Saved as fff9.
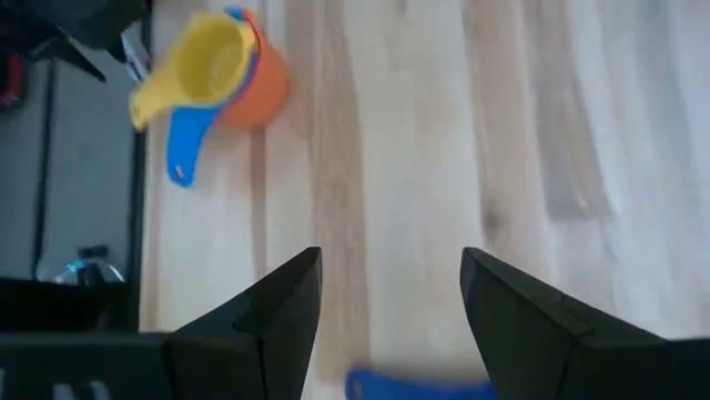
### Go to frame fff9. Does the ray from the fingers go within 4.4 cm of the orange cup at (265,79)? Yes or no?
no

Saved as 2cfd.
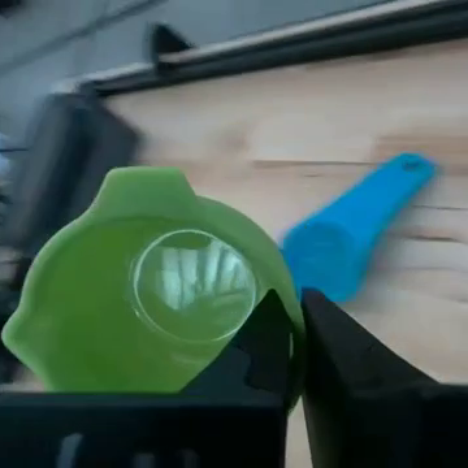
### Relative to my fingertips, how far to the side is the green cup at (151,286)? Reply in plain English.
Something like 4.0 cm to the left.

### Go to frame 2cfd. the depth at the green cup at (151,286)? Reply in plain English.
About 12.7 cm from the camera.

